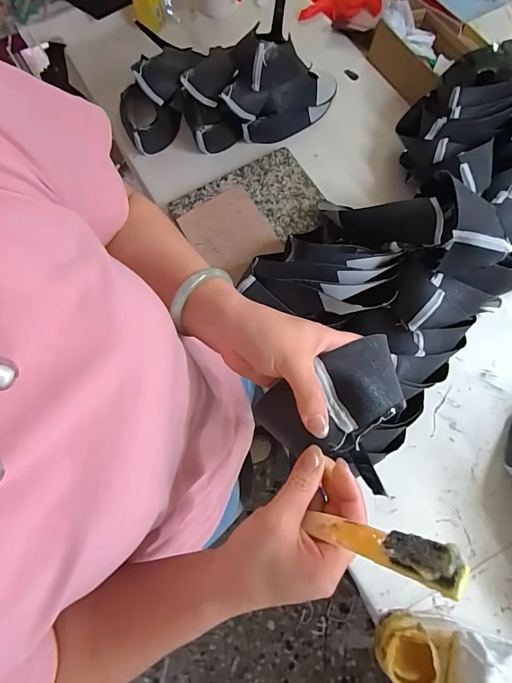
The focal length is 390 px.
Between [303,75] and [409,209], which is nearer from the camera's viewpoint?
[409,209]

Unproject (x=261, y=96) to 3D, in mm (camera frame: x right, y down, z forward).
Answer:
(11, -467, 699)

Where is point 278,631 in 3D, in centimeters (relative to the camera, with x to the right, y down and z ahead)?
(7.0, 85.6, 121.4)

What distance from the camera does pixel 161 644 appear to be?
306mm

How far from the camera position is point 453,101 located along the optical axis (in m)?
0.649

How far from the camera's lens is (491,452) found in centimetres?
62.3

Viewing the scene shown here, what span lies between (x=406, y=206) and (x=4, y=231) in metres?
0.542

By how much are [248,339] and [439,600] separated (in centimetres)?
54.8

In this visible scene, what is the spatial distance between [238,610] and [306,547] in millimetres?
64

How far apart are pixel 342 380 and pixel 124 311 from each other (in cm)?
16.7

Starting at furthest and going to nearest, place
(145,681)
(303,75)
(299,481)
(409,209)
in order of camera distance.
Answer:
(145,681), (303,75), (409,209), (299,481)

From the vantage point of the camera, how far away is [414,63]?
2.587 ft

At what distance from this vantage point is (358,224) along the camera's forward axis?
0.623 m

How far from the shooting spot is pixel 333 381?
0.998 ft

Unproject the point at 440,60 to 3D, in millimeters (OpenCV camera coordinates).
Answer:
(417, -640, 820)

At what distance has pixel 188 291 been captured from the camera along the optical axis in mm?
328

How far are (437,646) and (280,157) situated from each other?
84.5 cm

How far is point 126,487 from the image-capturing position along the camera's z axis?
0.806ft

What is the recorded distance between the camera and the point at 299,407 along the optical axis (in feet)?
0.943

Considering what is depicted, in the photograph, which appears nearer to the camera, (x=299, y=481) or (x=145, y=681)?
(x=299, y=481)

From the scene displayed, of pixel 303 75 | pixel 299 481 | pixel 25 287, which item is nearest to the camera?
pixel 25 287

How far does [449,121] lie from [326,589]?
2.451ft

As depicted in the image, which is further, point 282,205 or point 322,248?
point 282,205
